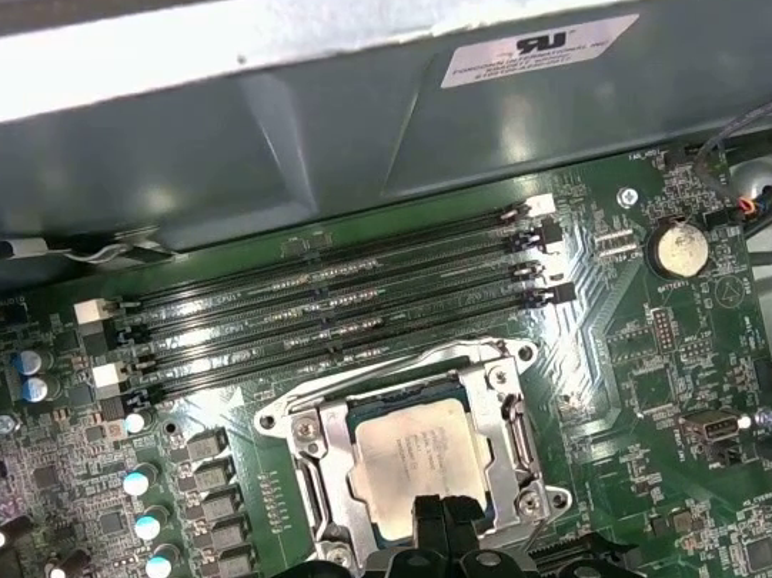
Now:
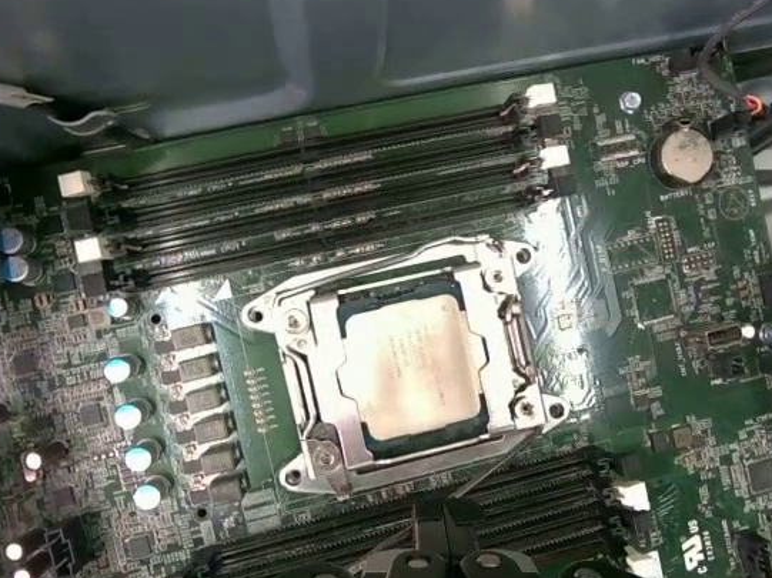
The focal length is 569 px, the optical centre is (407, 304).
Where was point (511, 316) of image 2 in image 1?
[515, 415]
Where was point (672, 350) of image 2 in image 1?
[671, 437]
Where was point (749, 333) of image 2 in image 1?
[745, 423]
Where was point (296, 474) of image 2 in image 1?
hidden
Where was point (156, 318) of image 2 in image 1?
[171, 427]
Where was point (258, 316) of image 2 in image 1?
[270, 421]
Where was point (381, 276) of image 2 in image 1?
[388, 380]
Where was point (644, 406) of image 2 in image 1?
[644, 492]
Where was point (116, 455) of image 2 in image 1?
[136, 561]
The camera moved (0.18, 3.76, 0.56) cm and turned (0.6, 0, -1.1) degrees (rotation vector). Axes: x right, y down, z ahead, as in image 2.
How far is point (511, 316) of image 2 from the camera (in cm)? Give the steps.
Same point in image 1: (515, 415)
Lens distortion: small
Corrected for the turn = (515, 415) rotated by (-0.6, 0, 1.1) degrees = (513, 423)
Shift in y = 423 - 316 = 107 px
Pixels from centre = 423 - 304 = 119 px
Depth = (focal length × move down - pixels from centre × move ahead) / shift = (569 × 3.76 - 119 × 0.56) / 107 = (2139.44 - 66.64) / 107 = 2072.8 / 107 = 19.4 cm
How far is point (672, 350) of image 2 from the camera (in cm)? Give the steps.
Same point in image 1: (671, 437)
Lens distortion: small
Corrected for the turn = (671, 437) rotated by (-0.6, 0, 1.1) degrees = (669, 448)
Shift in y = 448 - 350 = 98 px
Pixels from centre = 448 - 304 = 144 px
Depth = (focal length × move down - pixels from centre × move ahead) / shift = (569 × 3.76 - 144 × 0.56) / 98 = (2139.44 - 80.64) / 98 = 2058.8 / 98 = 21.0 cm
